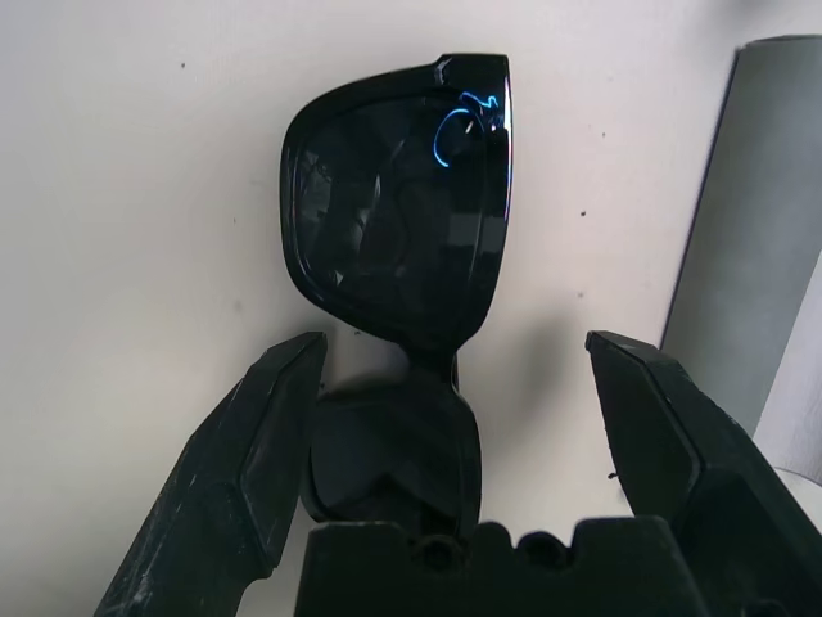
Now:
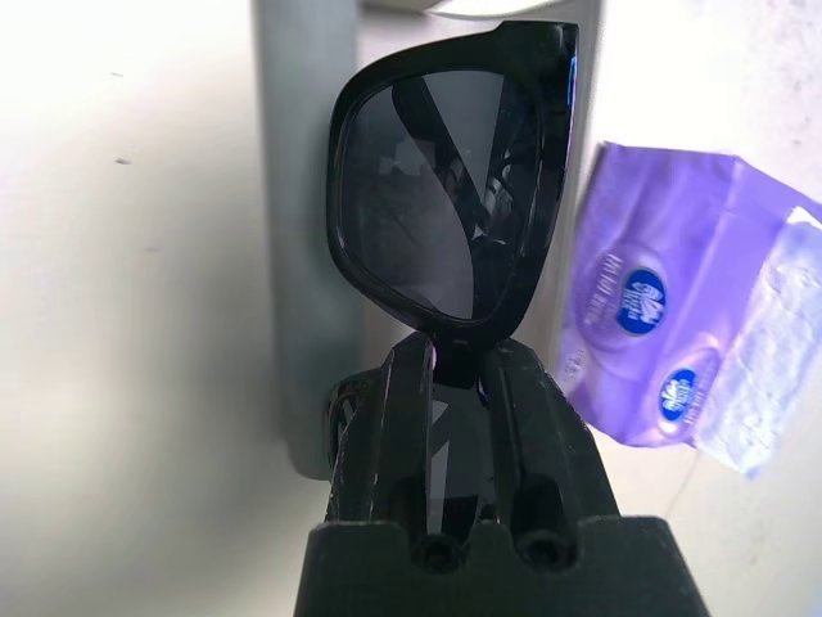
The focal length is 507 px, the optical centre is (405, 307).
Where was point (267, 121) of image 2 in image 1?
[716, 190]
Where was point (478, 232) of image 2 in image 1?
moved
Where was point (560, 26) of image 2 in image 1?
on the gripper
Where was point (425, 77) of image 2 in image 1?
moved
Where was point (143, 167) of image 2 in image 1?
[594, 224]
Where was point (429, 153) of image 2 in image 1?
moved
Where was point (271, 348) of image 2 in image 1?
hidden
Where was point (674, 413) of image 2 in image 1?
out of view
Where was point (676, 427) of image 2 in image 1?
out of view
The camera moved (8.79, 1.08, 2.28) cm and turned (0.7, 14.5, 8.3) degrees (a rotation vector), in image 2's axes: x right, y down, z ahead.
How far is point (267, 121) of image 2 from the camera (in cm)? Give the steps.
In image 1: (716, 190)
Lens distortion: small
Corrected for the turn = (716, 190) rotated by (-0.7, -14.5, -8.3) degrees = (543, 178)
Shift in x = 543 - 267 = 276 px
Pixels from centre = 543 - 405 = 138 px
Depth = (focal length · move right - pixels from centre · move ahead) / shift = (507 · 8.79 - 138 · 2.28) / 276 = (4456.53 - 314.64) / 276 = 4141.89 / 276 = 15.0 cm
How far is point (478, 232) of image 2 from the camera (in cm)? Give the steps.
In image 1: it moved, so can't triangulate
Depth by eye ≈ 11.2 cm
